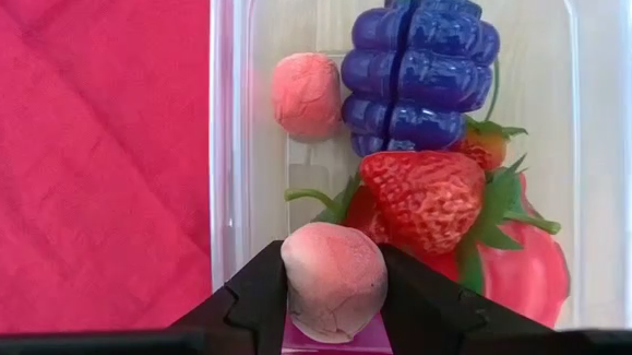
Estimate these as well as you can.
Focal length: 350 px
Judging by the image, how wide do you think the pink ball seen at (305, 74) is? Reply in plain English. 2.4 centimeters wide.
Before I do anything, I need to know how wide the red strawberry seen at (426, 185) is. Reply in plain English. Best guess: 2.7 centimeters.
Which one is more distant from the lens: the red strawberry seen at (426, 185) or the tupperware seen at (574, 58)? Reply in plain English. The tupperware is further.
